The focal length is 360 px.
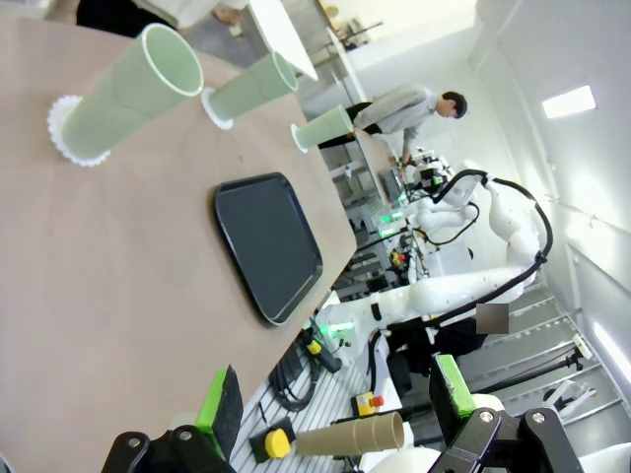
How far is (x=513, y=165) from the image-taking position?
185.63 inches

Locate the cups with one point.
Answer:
(127, 94)

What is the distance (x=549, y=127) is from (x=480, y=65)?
1.759 m

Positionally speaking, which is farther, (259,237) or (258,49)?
(258,49)

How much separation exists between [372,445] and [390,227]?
2059mm

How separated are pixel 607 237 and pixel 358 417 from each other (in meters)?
3.092

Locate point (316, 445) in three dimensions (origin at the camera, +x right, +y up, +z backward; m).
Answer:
(0.007, -0.471, -0.748)

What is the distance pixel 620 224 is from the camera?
7.596ft

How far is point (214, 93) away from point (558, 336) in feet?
14.801

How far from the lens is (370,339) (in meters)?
1.159

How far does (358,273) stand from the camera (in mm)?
2928

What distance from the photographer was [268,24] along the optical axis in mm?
1267

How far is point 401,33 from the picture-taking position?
3.517 meters

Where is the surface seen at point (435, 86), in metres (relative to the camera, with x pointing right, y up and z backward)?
(1.811, 2.349, -4.830)

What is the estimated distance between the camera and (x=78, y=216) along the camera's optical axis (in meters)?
0.327

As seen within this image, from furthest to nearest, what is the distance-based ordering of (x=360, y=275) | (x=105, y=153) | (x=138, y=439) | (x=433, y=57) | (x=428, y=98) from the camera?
(x=433, y=57) > (x=360, y=275) > (x=428, y=98) > (x=105, y=153) > (x=138, y=439)

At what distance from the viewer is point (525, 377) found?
0.676m
